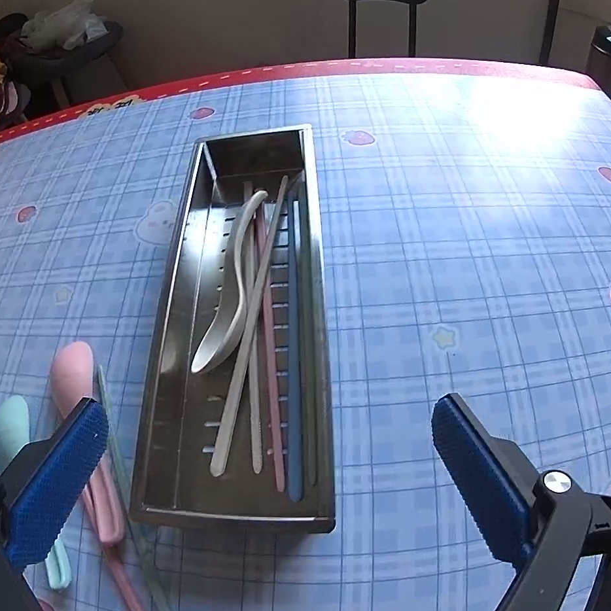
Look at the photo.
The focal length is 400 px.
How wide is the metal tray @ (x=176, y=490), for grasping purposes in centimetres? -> Roughly 9.5 cm.
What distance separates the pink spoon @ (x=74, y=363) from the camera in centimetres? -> Its depth is about 24.2 cm.
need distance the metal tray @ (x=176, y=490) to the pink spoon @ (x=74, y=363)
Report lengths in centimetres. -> Roughly 10.8 cm in a straight line.
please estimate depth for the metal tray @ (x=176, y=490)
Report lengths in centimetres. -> Depth: 20.1 cm.
